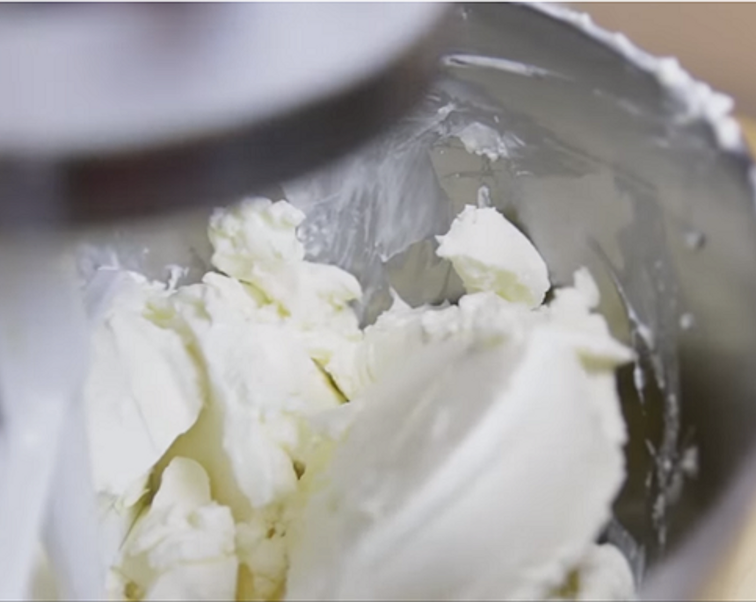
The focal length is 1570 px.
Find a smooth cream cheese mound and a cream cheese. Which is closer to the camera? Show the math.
Smooth cream cheese mound: pixel (474, 443), depth ~ 37.1 cm
Cream cheese: pixel (495, 257), depth ~ 43.5 cm
Depths: 37.1 < 43.5
Closer: smooth cream cheese mound
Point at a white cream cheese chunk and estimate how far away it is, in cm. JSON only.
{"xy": [252, 381], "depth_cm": 43.0}
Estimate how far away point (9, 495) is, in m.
0.334
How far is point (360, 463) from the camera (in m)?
0.396
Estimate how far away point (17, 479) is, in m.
0.336
